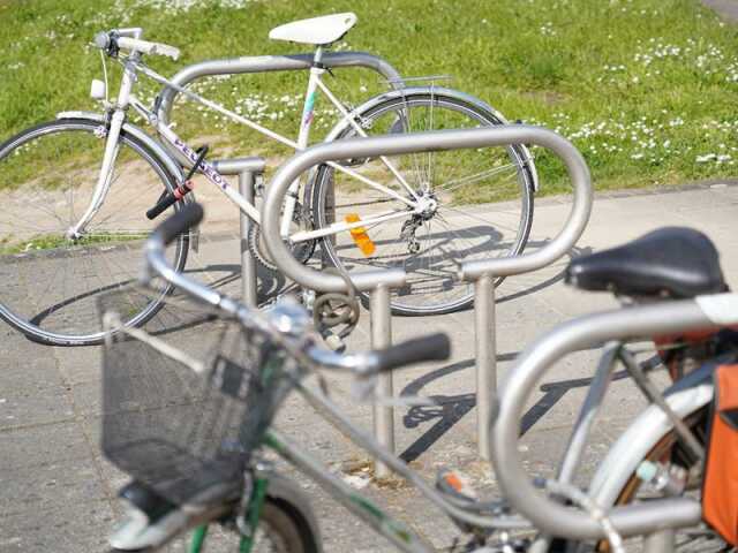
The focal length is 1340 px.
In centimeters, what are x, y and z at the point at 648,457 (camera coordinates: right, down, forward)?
(59, 38, 283)

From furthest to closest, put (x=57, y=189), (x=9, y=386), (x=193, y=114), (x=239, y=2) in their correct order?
1. (x=239, y=2)
2. (x=193, y=114)
3. (x=57, y=189)
4. (x=9, y=386)

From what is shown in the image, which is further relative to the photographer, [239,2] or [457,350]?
[239,2]

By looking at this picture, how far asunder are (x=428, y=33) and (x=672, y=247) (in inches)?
334

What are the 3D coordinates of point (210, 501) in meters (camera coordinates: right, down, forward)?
(-0.29, 0.41, 2.46)

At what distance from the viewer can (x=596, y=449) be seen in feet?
14.6

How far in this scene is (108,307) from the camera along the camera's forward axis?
2.93m

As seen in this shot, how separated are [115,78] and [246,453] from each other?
8577 mm

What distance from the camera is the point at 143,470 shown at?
98.0 inches

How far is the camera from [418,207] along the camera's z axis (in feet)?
18.4

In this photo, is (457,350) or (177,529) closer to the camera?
(177,529)

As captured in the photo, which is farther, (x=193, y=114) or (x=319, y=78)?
(x=193, y=114)

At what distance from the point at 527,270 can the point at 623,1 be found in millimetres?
8283

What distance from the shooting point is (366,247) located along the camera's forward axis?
5.49 metres

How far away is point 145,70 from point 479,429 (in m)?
2.27

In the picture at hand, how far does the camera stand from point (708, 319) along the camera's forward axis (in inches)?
103

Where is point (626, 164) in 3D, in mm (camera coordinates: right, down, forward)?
(1562, -681, 8117)

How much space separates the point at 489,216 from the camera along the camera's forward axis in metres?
7.13

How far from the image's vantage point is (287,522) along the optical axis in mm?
2779

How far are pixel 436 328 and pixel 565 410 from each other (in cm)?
98

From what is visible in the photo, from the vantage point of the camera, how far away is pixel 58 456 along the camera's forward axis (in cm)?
459

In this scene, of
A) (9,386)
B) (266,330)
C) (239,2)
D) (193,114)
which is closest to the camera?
(266,330)

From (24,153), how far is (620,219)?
313 centimetres
